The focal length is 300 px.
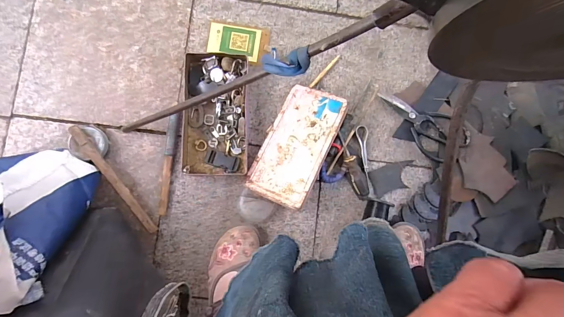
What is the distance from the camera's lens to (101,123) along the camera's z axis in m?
0.556

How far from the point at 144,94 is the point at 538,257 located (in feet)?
1.988

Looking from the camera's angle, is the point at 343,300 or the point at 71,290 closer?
the point at 343,300

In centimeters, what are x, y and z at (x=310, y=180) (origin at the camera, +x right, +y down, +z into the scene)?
(5.0, 3.8, 52.7)

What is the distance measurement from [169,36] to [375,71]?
0.410 meters

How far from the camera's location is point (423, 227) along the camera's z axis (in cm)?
58.3

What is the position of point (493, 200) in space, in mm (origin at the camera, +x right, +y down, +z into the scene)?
(404, 79, 578)

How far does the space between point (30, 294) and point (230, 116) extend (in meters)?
0.372

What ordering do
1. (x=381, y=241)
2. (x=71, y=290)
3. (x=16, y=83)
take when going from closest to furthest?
(x=381, y=241) < (x=71, y=290) < (x=16, y=83)

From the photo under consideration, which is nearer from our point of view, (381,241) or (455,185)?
(381,241)

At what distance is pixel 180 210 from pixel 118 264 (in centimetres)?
14.6

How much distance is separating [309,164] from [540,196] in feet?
1.486

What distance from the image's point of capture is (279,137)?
565mm

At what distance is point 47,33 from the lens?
1.813 ft

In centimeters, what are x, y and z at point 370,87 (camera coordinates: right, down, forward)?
(17.9, -14.2, 61.1)

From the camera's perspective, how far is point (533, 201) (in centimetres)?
58.0

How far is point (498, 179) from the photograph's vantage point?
578mm

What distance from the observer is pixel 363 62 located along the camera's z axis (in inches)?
24.16

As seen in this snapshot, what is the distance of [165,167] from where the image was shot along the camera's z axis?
1.815 ft

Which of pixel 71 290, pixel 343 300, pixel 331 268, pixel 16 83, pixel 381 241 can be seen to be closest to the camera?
pixel 343 300

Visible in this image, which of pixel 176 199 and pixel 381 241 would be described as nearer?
pixel 381 241

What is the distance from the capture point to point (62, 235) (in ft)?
1.373

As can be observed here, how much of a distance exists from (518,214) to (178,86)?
0.685 meters
